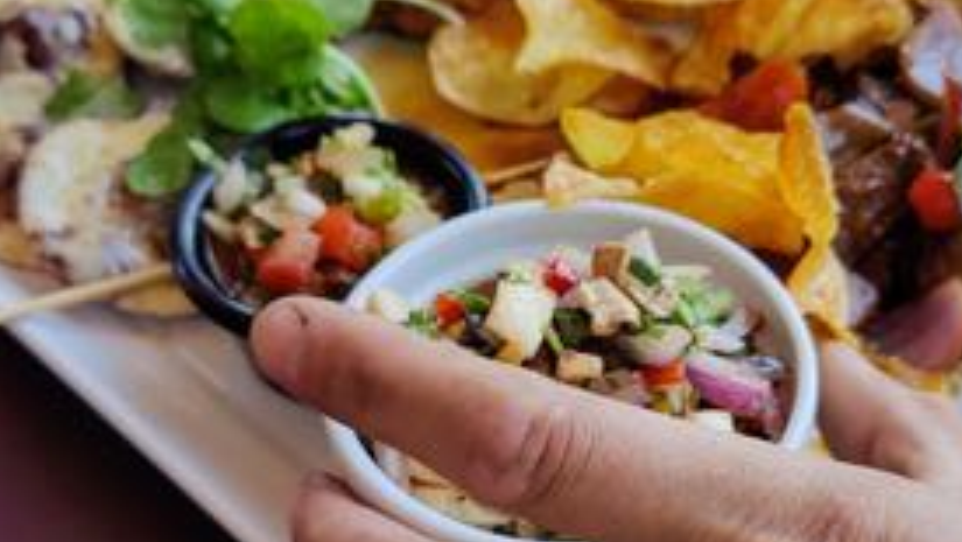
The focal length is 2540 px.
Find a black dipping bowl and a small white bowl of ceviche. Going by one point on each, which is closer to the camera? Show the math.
Black dipping bowl: pixel (281, 152), depth ≈ 53.3 cm
Small white bowl of ceviche: pixel (585, 340), depth ≈ 46.2 cm
Compare the depths: 46.2 < 53.3
Closer: small white bowl of ceviche
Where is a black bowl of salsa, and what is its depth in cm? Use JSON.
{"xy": [313, 211], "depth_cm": 51.3}
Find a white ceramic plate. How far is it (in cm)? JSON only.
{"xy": [222, 386], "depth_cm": 51.6}
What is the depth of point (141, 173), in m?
0.54
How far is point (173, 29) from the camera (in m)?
0.56
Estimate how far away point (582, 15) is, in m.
0.57
